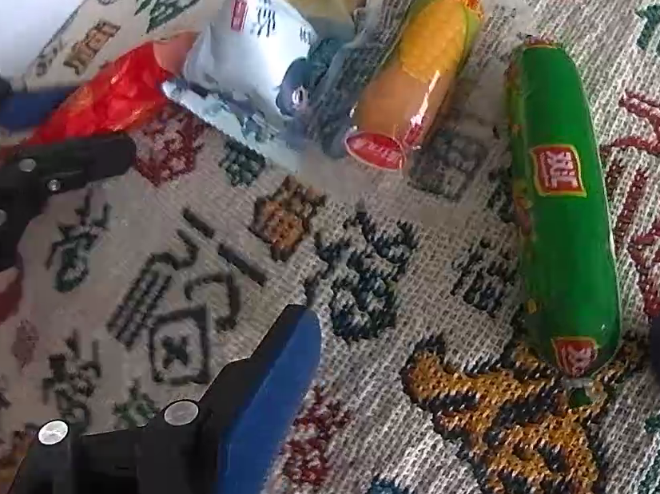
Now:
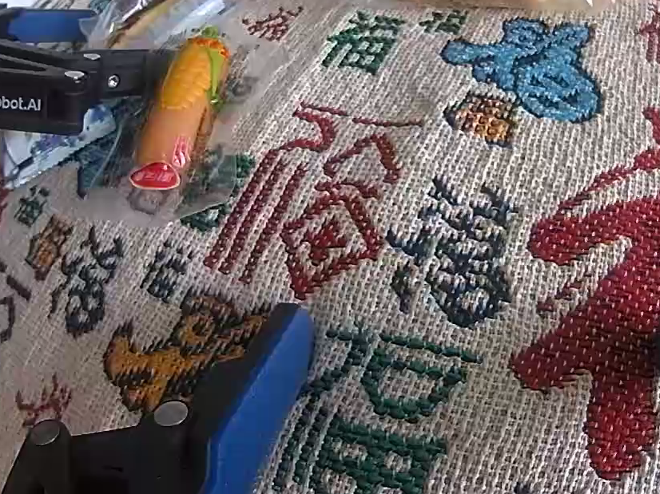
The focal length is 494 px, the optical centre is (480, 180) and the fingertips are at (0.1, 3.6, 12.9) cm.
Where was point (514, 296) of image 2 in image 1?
out of view
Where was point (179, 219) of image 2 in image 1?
[495, 212]
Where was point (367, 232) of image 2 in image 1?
out of view
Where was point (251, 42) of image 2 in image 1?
out of view
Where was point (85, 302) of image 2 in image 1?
[361, 300]
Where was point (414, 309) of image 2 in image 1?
out of view
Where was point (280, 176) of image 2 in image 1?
[619, 180]
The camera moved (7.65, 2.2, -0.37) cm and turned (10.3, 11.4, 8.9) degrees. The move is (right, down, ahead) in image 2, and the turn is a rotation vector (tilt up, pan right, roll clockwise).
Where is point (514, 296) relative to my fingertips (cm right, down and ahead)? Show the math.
In image 1: out of view, so can't triangulate
Estimated depth ≈ 12.2 cm
Right of the camera = (x - centre x) * depth / focal length = (514 - 480) * 12.2 / 494 = 0.8 cm
Down from the camera = (y - centre y) * depth / focal length = (296 - 180) * 12.2 / 494 = 2.9 cm
Offset = (right, down, depth) - fingertips = (0.8, 2.9, 12.2) - (0.1, 3.6, 12.9) = (0.7, -0.7, -0.7) cm
Would closing now pinch that exact spot? yes
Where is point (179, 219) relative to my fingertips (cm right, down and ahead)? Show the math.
In image 1: (495, 212)
Lens distortion: too large to triangulate
Estimated depth ≈ 13.6 cm
Right of the camera ≈ -9.6 cm
Down from the camera ≈ 1.2 cm
Offset = (right, down, depth) - fingertips = (-9.6, 1.2, 13.6) - (0.1, 3.6, 12.9) = (-9.7, -2.4, 0.7) cm
Would closing now pinch that exact spot? no
